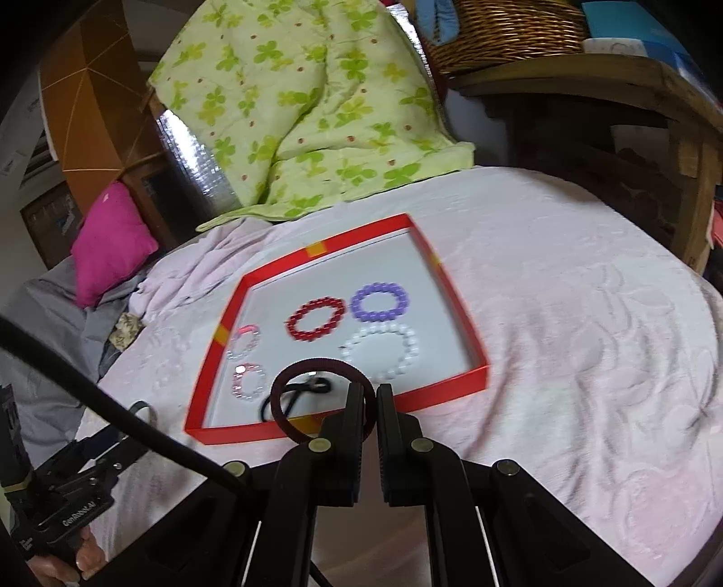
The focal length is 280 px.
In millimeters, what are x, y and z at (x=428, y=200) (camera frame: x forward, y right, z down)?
(459, 111, -212)

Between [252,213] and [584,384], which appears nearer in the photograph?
[584,384]

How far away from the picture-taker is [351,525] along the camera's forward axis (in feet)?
0.463

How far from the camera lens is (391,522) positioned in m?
0.136

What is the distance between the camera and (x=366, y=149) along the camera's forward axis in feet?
2.203

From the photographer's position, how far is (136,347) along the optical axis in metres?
0.480

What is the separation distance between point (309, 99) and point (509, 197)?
2.245 ft

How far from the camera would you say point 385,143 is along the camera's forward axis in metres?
0.660

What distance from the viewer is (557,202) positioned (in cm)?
33.6

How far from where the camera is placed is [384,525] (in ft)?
0.445

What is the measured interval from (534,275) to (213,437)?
349 mm

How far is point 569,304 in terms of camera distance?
0.208 metres

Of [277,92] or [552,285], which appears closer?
[552,285]

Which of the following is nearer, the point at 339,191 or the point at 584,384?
the point at 584,384

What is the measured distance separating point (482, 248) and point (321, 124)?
695 millimetres

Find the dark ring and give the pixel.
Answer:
(323, 398)

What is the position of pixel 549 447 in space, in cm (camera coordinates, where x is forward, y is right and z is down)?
(13.5, 11.7, 8.2)

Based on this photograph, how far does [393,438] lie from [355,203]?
0.560 m
